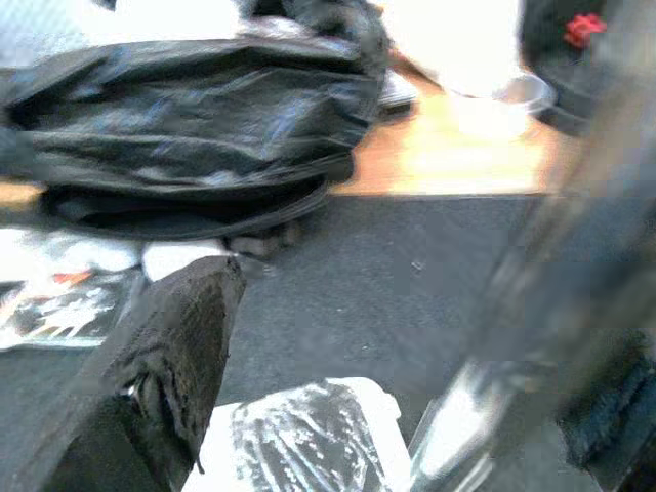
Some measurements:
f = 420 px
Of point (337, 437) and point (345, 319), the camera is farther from point (345, 319).
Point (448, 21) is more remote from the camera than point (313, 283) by 308 millimetres.
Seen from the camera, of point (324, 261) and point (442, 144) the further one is point (442, 144).
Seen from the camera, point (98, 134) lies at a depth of 401 millimetres.
